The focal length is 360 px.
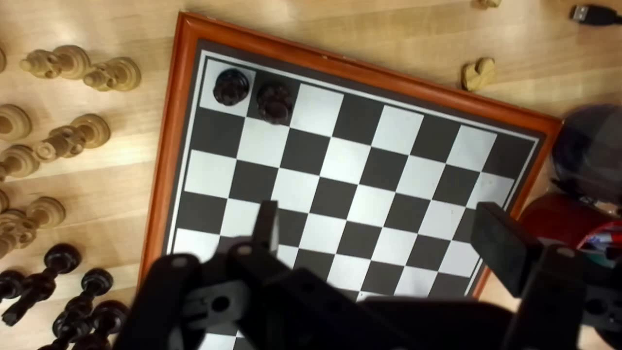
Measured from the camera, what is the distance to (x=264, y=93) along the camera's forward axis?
0.940ft

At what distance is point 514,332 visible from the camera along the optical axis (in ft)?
0.239

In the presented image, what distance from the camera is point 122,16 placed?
292 mm

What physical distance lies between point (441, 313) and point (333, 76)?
0.254 m

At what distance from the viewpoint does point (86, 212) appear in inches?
13.35

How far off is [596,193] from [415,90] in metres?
0.208

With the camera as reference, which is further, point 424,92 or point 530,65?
point 530,65

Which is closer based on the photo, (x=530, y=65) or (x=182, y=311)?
(x=182, y=311)

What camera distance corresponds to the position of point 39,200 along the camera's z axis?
1.064 feet

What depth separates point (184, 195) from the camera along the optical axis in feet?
1.077

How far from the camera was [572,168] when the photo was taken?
0.360m

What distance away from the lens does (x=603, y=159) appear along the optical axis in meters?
0.328

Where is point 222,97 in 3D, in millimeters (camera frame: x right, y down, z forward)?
(-63, -55, 251)

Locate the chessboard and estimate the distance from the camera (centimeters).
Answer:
(423, 177), 35.7 centimeters

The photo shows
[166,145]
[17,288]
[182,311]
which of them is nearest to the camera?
[182,311]

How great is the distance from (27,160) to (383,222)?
329 millimetres

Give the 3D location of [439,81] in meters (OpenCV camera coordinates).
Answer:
(0.124, -0.091, 0.347)

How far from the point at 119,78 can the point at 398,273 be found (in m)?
0.329
